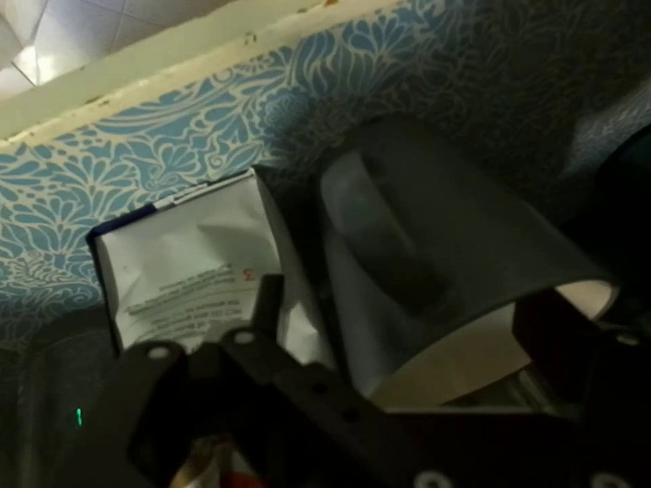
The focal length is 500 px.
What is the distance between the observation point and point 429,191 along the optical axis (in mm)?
168

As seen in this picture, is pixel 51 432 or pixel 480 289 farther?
pixel 51 432

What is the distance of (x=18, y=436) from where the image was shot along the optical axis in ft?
0.707

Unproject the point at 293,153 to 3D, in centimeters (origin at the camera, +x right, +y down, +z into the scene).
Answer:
(-1.3, -3.7, 20.4)

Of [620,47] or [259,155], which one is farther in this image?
[620,47]

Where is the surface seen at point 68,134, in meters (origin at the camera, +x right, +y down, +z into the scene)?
(-0.083, -0.035, 0.158)

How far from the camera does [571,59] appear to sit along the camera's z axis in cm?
22.6

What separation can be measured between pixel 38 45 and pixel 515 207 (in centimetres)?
50.1

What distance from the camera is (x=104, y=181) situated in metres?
0.178

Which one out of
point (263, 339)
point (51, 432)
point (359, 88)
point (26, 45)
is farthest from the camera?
point (26, 45)

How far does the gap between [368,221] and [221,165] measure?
6.5 centimetres

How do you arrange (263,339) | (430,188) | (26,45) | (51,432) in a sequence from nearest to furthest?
(263,339) → (430,188) → (51,432) → (26,45)

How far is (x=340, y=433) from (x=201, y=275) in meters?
0.100

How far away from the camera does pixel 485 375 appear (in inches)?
8.23

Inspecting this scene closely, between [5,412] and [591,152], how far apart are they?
34.5 cm

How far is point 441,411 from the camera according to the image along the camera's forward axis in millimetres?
98

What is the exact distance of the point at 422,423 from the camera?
9.0 centimetres

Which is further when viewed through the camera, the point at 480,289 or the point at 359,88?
the point at 359,88

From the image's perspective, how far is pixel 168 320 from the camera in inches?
6.18

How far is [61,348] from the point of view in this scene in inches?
8.85

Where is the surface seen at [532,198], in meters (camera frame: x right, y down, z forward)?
(0.131, -0.029, 0.320)

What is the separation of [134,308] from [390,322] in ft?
0.282

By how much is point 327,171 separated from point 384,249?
0.052m
